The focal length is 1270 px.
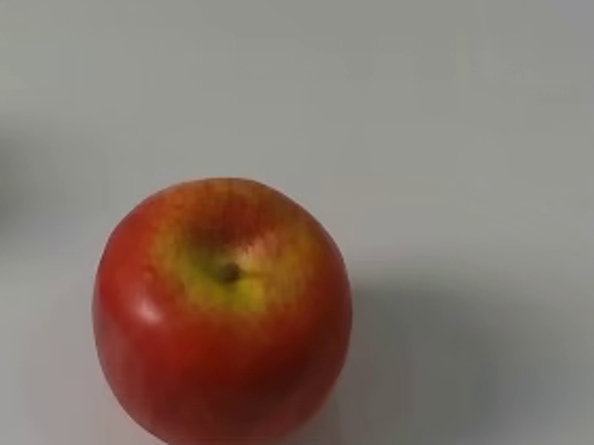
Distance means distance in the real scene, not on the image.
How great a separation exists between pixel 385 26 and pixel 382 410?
179mm

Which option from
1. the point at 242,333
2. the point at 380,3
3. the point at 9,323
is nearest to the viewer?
the point at 242,333

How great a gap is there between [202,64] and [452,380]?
0.166 metres

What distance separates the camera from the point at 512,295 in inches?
17.68

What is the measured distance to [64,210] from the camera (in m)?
0.459

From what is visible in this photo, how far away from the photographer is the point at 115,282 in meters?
0.362

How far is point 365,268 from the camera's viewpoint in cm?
45.2

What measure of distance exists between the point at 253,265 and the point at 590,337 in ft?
0.445

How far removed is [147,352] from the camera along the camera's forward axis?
13.97 inches

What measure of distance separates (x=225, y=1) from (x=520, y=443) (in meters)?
0.224

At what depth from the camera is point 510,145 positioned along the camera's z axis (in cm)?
49.3

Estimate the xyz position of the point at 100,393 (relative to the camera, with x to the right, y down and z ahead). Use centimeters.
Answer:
(-6.4, 5.5, 41.4)

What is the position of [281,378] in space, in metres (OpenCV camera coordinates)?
(-0.005, 0.043, 0.357)

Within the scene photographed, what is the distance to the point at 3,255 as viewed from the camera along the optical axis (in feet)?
1.460

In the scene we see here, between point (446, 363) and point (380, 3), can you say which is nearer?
point (446, 363)

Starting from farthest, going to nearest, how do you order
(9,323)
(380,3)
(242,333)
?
(380,3), (9,323), (242,333)

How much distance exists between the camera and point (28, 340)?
424mm

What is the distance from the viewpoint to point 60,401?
16.17 inches

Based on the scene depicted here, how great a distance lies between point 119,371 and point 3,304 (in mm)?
83

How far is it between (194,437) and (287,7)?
22.5cm

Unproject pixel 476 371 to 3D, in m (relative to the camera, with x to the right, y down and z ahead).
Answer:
(0.058, 0.049, 0.430)

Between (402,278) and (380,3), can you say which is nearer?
(402,278)
